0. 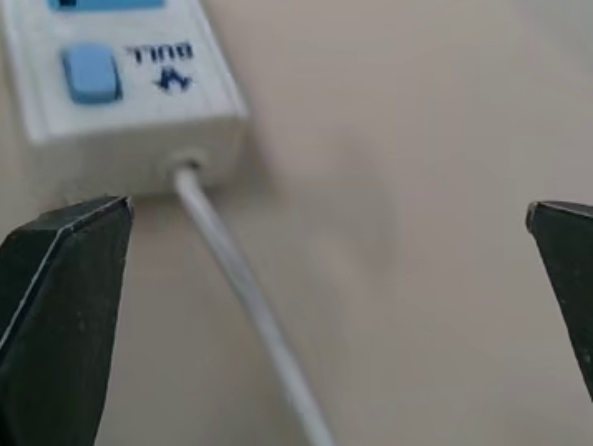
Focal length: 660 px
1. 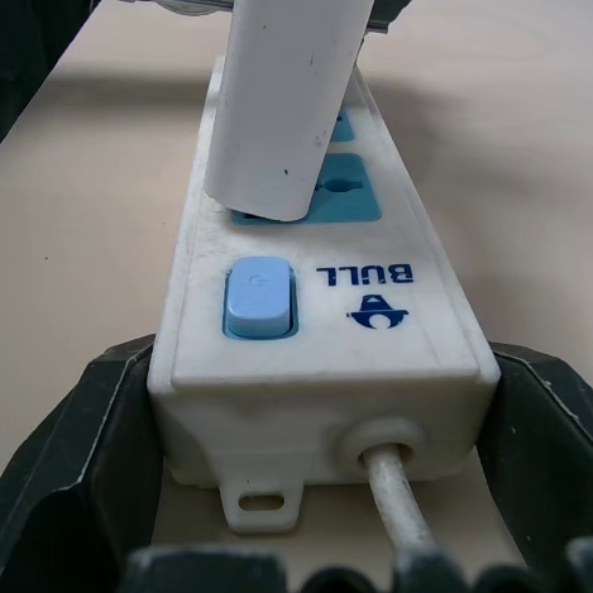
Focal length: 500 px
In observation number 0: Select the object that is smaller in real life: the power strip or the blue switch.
The blue switch
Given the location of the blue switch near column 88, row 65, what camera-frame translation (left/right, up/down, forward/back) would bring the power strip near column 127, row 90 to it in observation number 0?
Left 1.0 cm; up 0.7 cm; back 0.3 cm
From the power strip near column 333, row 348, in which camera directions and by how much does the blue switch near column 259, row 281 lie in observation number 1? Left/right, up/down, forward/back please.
Left 1.2 cm; up 1.1 cm; forward 0.7 cm
